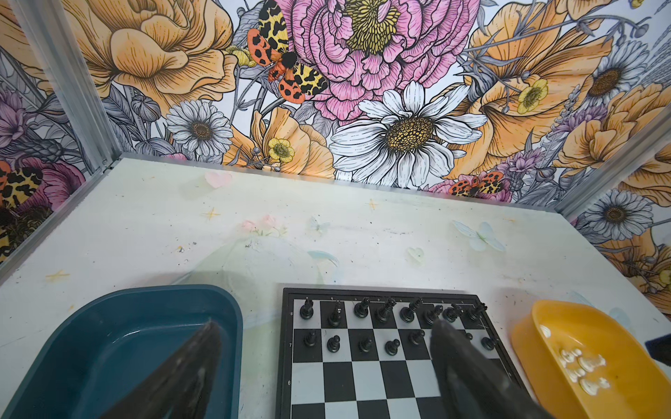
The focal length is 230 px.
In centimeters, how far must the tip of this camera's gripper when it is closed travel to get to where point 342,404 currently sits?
22.4

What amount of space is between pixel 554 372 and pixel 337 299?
27.3cm

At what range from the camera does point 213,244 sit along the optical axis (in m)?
0.384

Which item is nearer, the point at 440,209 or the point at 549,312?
the point at 549,312

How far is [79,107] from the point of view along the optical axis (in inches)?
16.82

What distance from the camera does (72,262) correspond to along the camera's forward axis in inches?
12.72

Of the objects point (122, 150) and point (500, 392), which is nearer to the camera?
point (500, 392)

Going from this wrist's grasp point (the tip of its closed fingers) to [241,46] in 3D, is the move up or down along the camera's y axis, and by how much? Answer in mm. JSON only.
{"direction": "up", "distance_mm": 301}

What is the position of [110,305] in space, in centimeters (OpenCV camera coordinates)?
(-22.6, 10.2, 24.7)

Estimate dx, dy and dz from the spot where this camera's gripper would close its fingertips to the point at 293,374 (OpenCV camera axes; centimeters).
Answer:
(-3.7, 13.2, 17.2)

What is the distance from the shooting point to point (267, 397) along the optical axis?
263 millimetres

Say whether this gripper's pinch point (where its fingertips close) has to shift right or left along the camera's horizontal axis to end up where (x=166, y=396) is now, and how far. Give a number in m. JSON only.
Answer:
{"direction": "left", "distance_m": 0.045}

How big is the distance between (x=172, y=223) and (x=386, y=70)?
46.0 centimetres

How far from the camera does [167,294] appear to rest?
261 mm

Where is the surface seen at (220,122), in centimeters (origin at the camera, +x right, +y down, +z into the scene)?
(-22.2, -15.4, 49.3)

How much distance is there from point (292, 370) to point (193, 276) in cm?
18.8

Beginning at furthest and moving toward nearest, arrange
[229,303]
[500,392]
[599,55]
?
1. [599,55]
2. [229,303]
3. [500,392]

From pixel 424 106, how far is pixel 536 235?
41.7 cm

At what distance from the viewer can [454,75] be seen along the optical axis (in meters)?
0.457

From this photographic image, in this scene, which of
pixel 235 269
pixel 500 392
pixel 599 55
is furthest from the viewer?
pixel 599 55

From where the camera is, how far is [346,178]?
60.3 centimetres

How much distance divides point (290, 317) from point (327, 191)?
0.286m

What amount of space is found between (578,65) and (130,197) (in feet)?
2.864

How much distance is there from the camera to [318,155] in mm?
556

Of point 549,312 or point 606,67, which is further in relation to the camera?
point 606,67

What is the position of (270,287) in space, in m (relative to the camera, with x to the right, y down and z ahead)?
(-0.085, 0.121, 0.352)

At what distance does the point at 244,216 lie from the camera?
1.444ft
